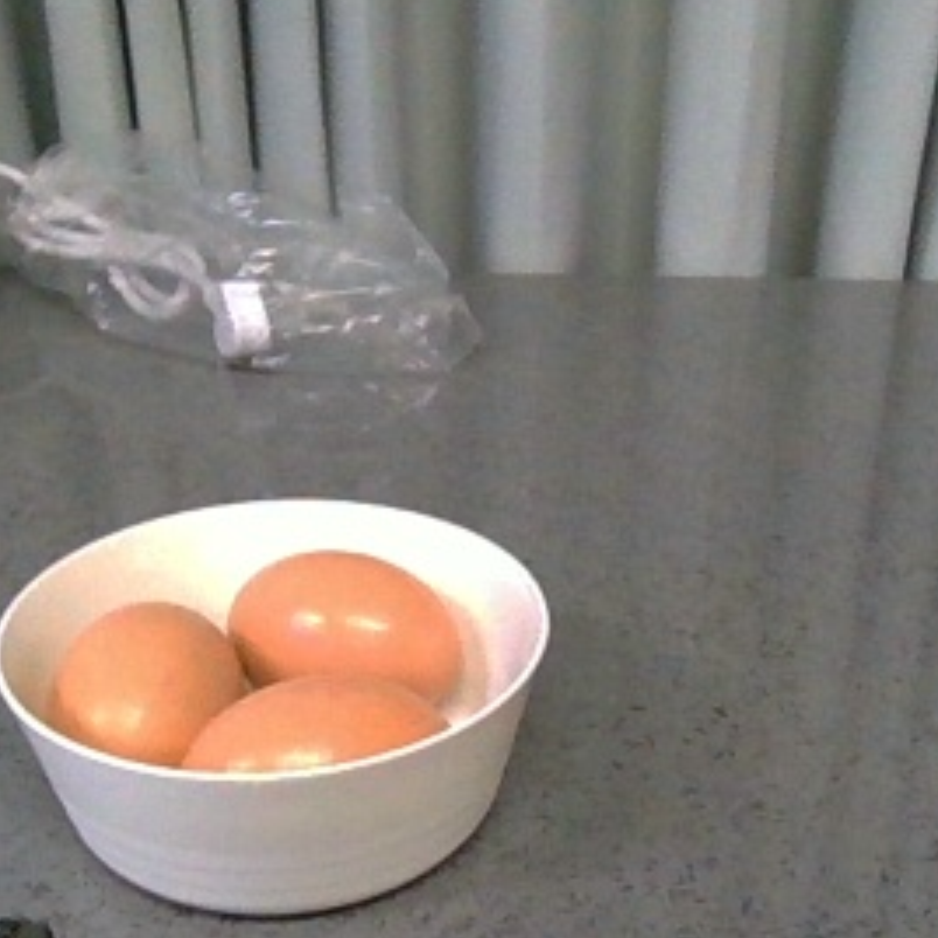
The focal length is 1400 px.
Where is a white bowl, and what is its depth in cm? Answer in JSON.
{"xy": [281, 845], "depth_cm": 26.9}
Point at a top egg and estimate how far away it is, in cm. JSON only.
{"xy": [327, 610], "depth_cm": 32.8}
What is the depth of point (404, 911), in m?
0.29
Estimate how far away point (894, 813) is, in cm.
32.5
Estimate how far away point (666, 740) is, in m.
0.35
